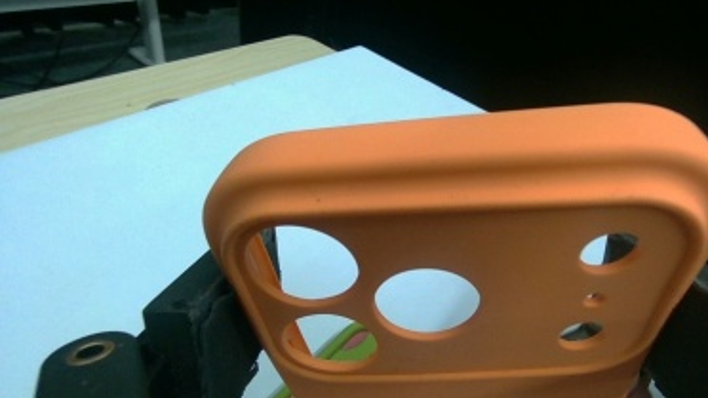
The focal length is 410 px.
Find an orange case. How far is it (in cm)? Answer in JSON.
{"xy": [478, 197], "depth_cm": 5.3}
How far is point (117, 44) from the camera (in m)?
1.649
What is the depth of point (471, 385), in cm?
8.4
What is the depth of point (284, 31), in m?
1.439
